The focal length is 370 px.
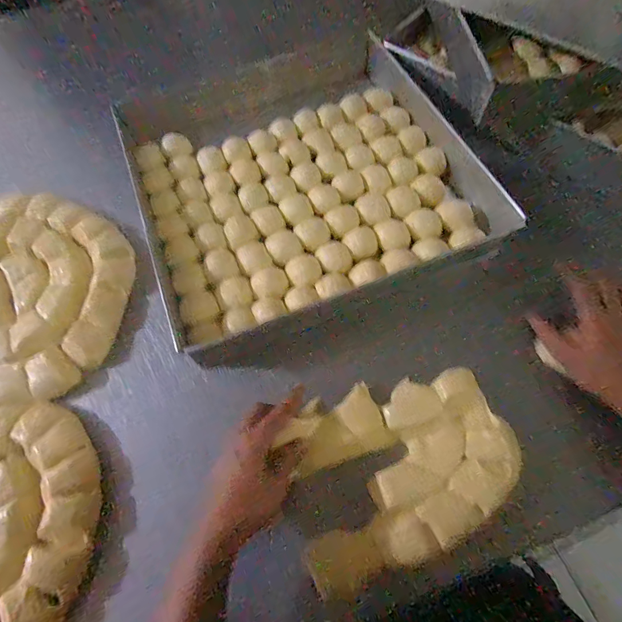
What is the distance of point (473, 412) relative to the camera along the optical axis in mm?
370

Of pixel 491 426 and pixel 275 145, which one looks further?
pixel 275 145

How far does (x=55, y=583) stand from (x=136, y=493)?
8.7cm

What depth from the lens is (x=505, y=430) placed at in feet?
1.19

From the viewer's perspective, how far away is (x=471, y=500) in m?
0.34

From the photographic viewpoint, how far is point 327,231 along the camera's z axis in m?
0.47

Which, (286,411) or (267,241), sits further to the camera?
(267,241)

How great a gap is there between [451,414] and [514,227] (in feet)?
0.77

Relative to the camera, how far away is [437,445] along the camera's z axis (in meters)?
0.36

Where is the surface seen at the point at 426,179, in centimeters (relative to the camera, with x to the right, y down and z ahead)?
(15.7, -17.9, 49.9)

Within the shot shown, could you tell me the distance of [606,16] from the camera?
36.2 cm

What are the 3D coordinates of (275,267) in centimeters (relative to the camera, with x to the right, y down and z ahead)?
(-4.4, -5.4, 45.2)

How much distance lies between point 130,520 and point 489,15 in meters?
0.71

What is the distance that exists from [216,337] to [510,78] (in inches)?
19.68

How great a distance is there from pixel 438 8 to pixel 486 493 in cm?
59.7

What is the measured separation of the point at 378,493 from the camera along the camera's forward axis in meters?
0.34

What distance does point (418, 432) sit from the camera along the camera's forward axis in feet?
1.21

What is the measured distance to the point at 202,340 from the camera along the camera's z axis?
15.86 inches

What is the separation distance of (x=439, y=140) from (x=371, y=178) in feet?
0.39

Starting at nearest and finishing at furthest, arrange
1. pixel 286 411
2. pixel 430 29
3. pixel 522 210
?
1. pixel 286 411
2. pixel 522 210
3. pixel 430 29

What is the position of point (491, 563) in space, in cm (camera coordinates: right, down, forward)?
(15.3, 21.5, 31.2)

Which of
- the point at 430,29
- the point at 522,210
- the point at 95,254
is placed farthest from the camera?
the point at 430,29

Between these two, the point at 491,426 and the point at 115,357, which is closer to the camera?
the point at 491,426
